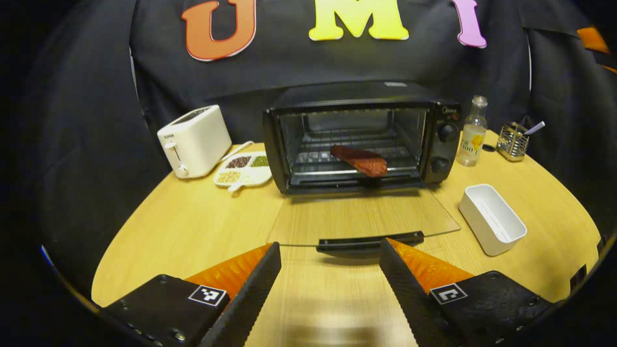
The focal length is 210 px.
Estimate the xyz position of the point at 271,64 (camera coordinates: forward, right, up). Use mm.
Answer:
(558, -124, 378)

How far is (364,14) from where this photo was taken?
1.497 ft

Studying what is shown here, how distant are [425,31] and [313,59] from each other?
0.41m

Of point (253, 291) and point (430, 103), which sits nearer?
point (253, 291)

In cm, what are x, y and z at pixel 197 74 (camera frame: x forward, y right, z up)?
(55.5, -38.6, 36.4)

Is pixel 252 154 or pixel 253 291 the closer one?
pixel 253 291

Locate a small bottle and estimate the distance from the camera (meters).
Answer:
(473, 134), 0.341 meters

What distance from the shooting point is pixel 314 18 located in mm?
477

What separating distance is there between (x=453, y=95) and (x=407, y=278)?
776 millimetres

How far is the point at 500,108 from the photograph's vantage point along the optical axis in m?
0.56

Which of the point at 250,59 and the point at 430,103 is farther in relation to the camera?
the point at 250,59

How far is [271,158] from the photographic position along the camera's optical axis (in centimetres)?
35.1

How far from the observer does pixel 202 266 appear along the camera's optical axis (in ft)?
0.88

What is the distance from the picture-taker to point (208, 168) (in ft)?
1.61

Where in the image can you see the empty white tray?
(491,219)

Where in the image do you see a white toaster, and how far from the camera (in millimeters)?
(194, 140), 436 millimeters

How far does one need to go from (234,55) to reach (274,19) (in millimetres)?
186

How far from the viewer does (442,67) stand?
1.709 feet

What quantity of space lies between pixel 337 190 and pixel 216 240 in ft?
0.77

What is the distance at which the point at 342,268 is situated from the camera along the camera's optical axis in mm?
252

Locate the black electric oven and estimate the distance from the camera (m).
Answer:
[360,137], 0.479 m

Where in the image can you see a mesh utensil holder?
[512, 140]
